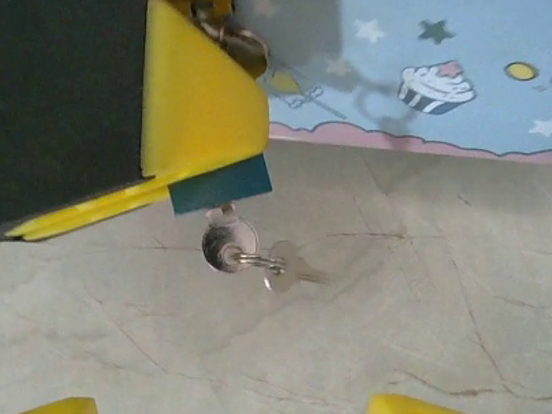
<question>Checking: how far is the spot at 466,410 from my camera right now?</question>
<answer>~17.1 cm.</answer>
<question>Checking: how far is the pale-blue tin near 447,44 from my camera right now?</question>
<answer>~11.9 cm.</answer>
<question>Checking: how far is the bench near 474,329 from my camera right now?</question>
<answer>~17.5 cm.</answer>
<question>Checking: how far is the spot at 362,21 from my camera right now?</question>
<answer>~11.9 cm.</answer>
